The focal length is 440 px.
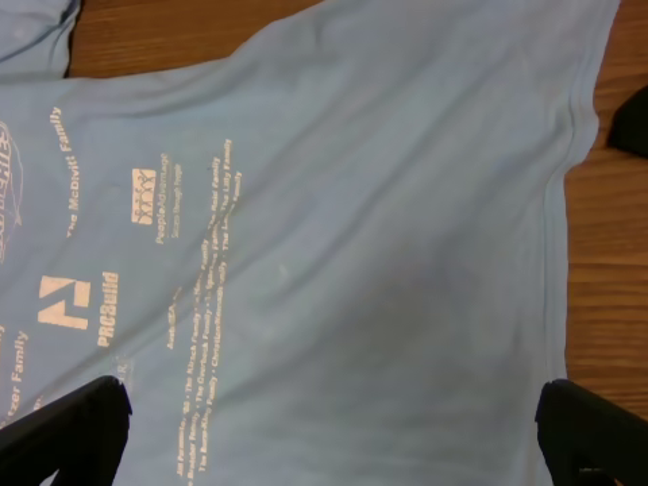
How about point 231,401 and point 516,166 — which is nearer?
point 516,166

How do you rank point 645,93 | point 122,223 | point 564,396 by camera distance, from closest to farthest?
point 564,396
point 645,93
point 122,223

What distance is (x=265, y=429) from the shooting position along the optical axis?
1.021 ft

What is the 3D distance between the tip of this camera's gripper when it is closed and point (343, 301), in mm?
208

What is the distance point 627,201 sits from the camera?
276 mm

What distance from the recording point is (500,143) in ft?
0.943

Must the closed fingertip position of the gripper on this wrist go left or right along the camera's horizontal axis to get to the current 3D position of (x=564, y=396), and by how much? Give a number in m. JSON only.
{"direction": "right", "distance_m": 0.046}

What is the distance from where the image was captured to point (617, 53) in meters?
0.277

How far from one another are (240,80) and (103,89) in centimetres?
10.7

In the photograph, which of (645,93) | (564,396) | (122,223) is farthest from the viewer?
(122,223)

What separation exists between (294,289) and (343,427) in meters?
0.101

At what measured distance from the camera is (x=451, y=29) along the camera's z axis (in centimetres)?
29.2

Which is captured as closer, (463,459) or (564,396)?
(564,396)

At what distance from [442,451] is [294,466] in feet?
0.337

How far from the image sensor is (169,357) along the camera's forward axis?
1.054ft

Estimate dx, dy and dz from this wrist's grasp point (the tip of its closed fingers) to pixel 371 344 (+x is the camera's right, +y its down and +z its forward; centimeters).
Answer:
(3.1, 3.5, 20.5)

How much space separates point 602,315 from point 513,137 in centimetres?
13.0

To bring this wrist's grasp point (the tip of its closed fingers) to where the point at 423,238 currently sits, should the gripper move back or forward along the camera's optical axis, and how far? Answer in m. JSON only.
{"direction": "forward", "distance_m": 0.200}

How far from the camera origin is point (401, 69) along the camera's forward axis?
29.7 centimetres

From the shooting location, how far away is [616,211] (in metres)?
0.277

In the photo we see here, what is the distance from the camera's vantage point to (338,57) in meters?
0.303

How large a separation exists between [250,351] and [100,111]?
21.1cm

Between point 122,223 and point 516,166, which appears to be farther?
point 122,223

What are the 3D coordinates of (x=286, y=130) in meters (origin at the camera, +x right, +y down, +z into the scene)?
(-0.026, -0.079, 0.309)

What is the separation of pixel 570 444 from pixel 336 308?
0.225 metres

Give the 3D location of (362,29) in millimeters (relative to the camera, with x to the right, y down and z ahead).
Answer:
(27, -148, 301)

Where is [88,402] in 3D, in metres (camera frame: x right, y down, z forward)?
(-0.044, 0.030, 0.081)
